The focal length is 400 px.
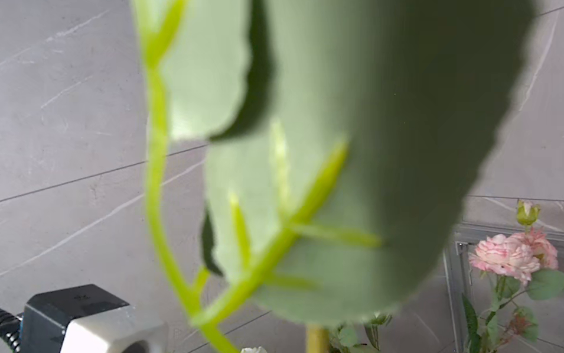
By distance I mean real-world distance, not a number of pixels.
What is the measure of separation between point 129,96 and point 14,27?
0.408ft

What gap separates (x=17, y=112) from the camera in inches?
19.23

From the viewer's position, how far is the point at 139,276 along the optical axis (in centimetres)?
53.3

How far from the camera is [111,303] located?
0.517 ft

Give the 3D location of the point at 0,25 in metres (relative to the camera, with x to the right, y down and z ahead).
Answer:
(-0.298, -0.145, 0.487)

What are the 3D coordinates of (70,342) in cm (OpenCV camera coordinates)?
(-7.2, 5.4, 13.7)

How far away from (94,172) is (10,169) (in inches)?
3.24

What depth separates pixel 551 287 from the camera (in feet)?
1.467

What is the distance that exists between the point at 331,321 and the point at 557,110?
0.643 m

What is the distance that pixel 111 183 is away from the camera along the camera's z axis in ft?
1.722

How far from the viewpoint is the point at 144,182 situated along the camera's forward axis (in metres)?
0.541

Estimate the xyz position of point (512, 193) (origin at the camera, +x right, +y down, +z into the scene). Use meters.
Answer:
(0.399, 0.027, 0.651)

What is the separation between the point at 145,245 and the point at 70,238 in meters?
0.084

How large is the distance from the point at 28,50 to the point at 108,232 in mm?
204

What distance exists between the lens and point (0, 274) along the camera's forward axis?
0.473 meters

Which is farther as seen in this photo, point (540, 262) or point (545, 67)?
point (545, 67)

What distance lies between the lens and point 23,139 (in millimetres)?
490

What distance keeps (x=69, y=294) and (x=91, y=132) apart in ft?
1.313

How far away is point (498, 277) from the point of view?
0.461 meters
